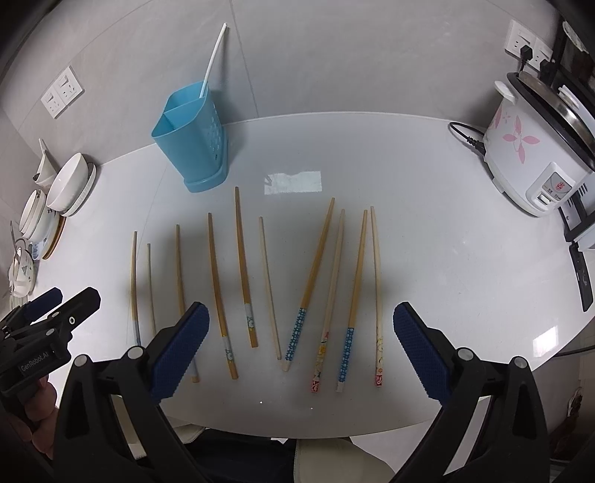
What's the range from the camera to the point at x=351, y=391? 21.8 centimetres
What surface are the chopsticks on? They are lying on a glossy white tabletop.
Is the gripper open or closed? It is open.
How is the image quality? Fairly clear, with wide-angle distortion.
